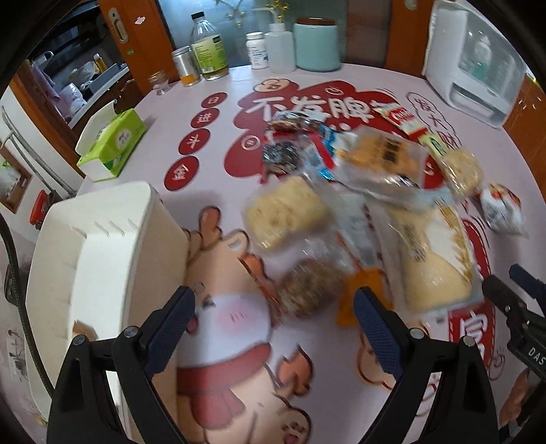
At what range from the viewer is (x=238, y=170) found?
25.2 cm

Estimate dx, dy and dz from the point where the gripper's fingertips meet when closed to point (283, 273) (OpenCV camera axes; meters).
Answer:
(0.011, 0.004, 0.060)

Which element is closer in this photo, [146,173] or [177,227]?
[177,227]

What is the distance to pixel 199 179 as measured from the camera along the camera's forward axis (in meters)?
0.255

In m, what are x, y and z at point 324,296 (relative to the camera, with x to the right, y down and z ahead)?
(0.041, 0.051, 0.154)

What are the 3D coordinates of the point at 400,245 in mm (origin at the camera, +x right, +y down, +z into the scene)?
(122, 13, 173)

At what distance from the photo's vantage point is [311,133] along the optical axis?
23.8 centimetres

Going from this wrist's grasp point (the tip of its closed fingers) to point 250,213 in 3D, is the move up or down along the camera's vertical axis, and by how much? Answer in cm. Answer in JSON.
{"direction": "up", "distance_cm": 5.1}

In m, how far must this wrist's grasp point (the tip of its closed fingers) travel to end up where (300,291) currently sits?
0.036

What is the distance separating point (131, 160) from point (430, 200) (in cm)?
46.1

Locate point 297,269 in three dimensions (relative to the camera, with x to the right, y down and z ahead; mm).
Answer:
(21, 32, 171)

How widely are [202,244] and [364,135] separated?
0.217 meters

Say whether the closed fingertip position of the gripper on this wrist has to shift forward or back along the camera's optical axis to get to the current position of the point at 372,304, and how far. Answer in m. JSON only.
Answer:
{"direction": "back", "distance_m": 0.044}

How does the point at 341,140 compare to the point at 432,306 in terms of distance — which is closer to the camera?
the point at 432,306

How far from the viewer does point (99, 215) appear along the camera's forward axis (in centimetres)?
19.2

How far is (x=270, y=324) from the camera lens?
17.2 cm

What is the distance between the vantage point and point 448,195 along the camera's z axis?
202 mm

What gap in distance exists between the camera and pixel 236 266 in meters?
0.199

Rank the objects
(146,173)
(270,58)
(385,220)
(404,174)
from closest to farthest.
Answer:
(404,174) < (385,220) < (146,173) < (270,58)

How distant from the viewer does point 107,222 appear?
20.8 centimetres

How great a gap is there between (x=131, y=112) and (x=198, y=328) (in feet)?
1.285

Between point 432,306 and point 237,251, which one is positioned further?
point 237,251

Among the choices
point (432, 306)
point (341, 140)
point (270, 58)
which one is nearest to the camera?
point (432, 306)

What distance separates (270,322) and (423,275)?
14.2 cm

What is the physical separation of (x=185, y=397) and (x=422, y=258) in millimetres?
258

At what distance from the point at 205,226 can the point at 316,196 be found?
12.2 cm

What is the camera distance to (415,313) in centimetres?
15.5
